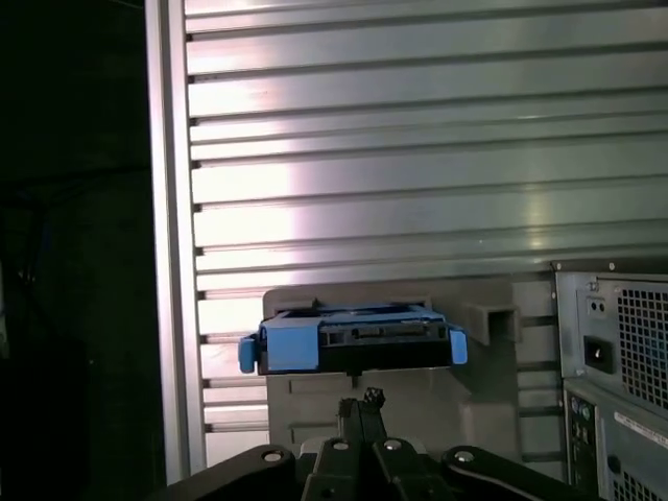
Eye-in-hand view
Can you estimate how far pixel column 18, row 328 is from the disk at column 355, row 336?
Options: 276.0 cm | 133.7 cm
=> 133.7 cm
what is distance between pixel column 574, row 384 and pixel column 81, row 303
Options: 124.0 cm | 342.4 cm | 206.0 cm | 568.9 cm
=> 124.0 cm
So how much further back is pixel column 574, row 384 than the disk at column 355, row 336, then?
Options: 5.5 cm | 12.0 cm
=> 12.0 cm
